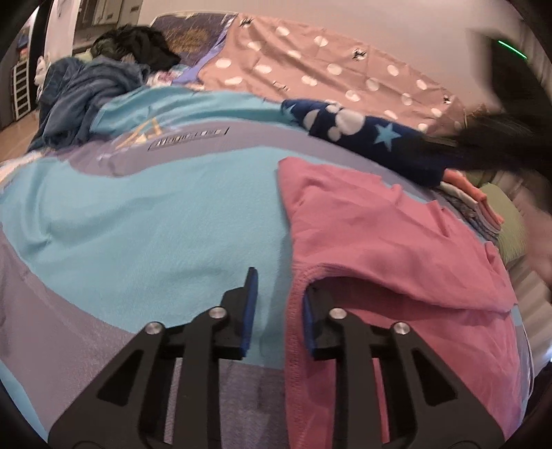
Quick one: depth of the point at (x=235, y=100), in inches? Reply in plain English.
Roughly 19.7 inches.
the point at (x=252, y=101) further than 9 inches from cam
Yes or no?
Yes
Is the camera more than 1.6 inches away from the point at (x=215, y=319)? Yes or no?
Yes
